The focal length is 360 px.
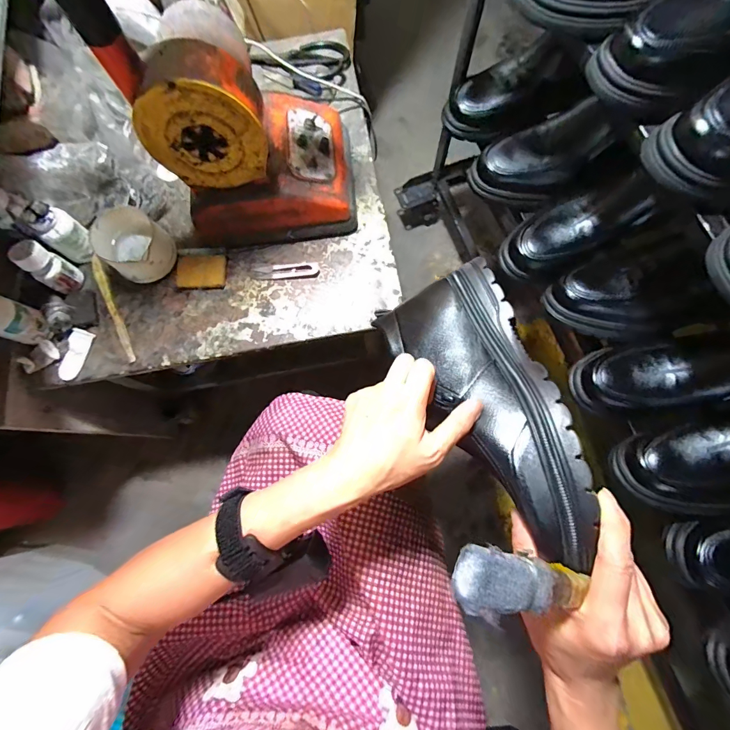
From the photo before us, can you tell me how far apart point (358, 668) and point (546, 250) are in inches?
21.39

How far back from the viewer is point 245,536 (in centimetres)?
26.2

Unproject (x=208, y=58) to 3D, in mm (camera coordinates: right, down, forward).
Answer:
(-154, -301, 350)

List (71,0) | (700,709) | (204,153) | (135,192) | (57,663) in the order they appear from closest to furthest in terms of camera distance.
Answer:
(57,663)
(71,0)
(204,153)
(135,192)
(700,709)

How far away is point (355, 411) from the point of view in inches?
11.51

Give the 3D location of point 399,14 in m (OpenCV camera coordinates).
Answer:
(0.112, -1.129, 1.146)

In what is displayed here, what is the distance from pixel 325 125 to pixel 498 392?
0.463 meters

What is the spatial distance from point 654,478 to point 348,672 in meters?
0.415

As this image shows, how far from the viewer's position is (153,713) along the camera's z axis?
1.221 feet

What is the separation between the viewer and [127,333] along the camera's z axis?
516mm

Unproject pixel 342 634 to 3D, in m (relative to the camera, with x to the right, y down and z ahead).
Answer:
(-0.023, 0.269, 0.355)

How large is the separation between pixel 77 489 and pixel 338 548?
2.585ft

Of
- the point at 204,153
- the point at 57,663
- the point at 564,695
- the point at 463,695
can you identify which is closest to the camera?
the point at 57,663

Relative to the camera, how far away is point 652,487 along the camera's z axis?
0.439m

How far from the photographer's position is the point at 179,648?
37.4 centimetres

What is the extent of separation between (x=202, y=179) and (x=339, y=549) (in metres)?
0.469

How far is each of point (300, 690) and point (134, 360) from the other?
0.447 metres

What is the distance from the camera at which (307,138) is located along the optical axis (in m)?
0.495

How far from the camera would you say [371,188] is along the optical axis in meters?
0.563

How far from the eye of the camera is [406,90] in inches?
42.52

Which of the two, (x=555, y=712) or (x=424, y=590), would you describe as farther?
(x=424, y=590)

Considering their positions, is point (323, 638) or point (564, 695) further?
point (323, 638)

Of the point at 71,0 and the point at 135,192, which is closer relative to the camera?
the point at 71,0
